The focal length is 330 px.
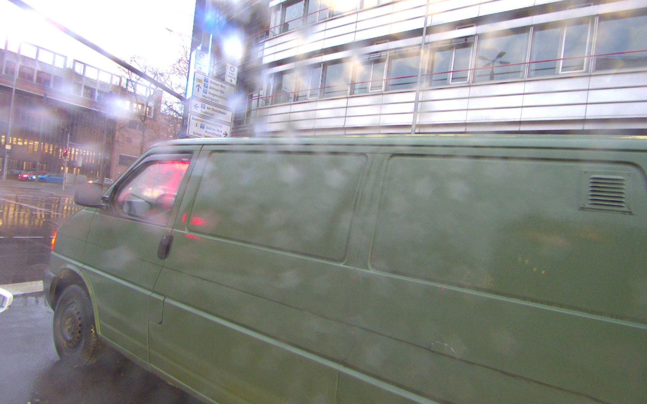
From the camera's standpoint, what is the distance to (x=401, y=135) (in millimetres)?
1605

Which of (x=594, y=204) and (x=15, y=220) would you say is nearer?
(x=594, y=204)

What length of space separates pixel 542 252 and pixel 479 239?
19 centimetres

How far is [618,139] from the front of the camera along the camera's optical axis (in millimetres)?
1134

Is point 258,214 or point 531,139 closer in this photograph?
point 531,139

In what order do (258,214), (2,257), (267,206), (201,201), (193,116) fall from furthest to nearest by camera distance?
(2,257) > (193,116) > (201,201) > (267,206) > (258,214)

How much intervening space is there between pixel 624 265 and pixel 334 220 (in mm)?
982

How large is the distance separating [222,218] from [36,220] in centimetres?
4282

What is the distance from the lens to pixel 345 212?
1.61m

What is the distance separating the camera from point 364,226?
5.05 ft

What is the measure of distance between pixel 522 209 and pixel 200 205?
172cm

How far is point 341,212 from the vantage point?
162cm

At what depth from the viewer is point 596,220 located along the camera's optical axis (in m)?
1.06

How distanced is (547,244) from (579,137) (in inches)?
16.5

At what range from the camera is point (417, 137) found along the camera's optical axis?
1.54 metres

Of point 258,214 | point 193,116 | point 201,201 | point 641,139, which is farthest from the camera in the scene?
point 193,116

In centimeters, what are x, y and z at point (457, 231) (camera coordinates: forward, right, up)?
(120, 48, -7)

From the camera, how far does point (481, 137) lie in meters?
1.41

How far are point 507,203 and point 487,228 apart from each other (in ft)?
0.35

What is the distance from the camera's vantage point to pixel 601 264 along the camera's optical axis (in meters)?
1.03

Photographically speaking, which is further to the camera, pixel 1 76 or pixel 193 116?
pixel 1 76

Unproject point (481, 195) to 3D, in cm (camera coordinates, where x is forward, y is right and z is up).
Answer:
(121, 57, 5)

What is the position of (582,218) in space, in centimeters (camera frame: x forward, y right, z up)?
(106, 82, -2)
